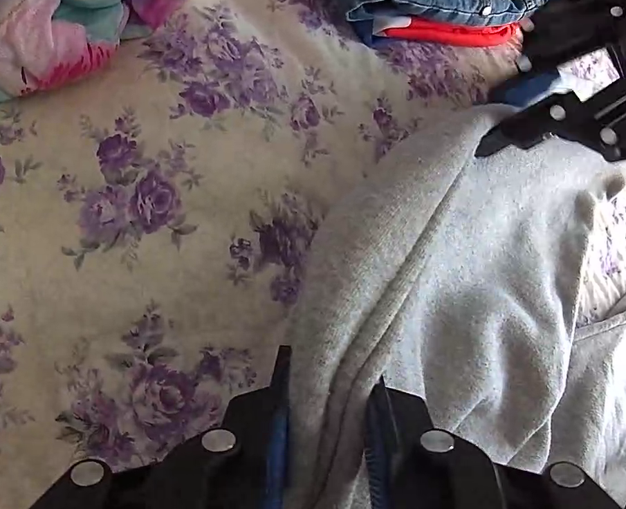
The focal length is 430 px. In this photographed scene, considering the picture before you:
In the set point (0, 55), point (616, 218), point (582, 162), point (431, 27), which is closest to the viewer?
point (0, 55)

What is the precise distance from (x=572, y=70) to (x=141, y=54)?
0.47m

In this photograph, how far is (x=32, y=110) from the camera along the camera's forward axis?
139 millimetres

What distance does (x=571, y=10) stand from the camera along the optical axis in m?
0.16

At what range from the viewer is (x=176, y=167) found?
163 mm

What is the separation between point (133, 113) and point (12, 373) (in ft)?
0.37

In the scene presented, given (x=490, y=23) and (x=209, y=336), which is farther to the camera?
(x=490, y=23)

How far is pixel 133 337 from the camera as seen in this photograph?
0.14 m

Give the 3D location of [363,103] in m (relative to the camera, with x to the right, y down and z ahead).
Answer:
(0.029, -0.087, 0.232)

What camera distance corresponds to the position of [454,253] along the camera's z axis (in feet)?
0.75

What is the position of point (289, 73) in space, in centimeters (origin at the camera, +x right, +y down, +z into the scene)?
(-1.3, -9.5, 21.0)

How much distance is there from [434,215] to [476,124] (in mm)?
67

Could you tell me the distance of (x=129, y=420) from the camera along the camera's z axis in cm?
13.8

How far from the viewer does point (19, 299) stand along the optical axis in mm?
127

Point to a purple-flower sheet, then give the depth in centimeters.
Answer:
(52, 232), 13.8 centimeters

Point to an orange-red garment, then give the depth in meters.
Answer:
(461, 31), 0.275 meters

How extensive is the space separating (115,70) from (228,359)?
13.1 centimetres

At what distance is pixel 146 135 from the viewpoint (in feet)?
0.52

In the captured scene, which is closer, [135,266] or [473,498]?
[473,498]
